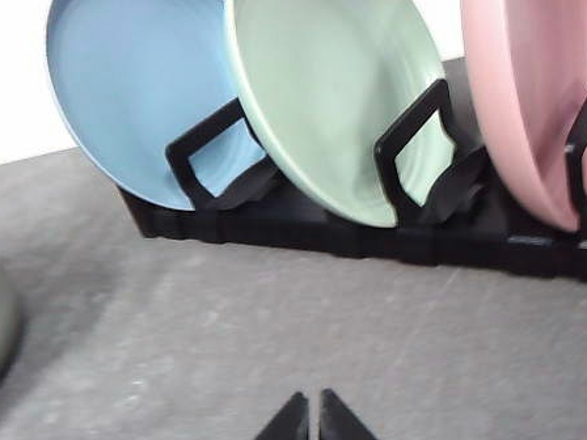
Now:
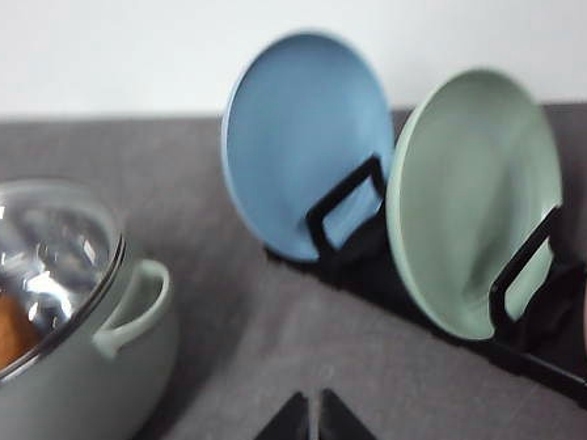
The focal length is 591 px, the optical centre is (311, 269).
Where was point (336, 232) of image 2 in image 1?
[211, 180]
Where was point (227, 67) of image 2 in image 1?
hidden
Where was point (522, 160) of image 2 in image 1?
[394, 47]
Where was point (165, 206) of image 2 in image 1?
[30, 220]
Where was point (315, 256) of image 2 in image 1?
[189, 205]
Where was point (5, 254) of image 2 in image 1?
out of view
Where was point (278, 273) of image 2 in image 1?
[154, 245]
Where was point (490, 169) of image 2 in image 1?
[359, 54]
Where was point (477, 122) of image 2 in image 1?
out of view
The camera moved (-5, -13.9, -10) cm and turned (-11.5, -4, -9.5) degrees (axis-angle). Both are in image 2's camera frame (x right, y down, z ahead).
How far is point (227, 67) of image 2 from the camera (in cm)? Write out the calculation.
Same point in image 1: hidden, so can't triangulate
Estimated depth ≈ 79.7 cm
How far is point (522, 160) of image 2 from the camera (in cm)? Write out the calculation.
Same point in image 1: (394, 47)
Lens distortion: small
Without the rotation = (394, 47) rotated by (11.5, 4, 9.5) degrees = (498, -83)
Disparity in y = -83 - 160 = -243 px
Pixels from centre = -83 - 269 = -352 px
Depth = (focal length · move down - pixels from centre · move ahead) / disparity = (591 · (-13.9) - (-352) · (-10)) / (-243) = (-8214.9 - 3520) / (-243) = -11734.9 / (-243) = 48.3 cm
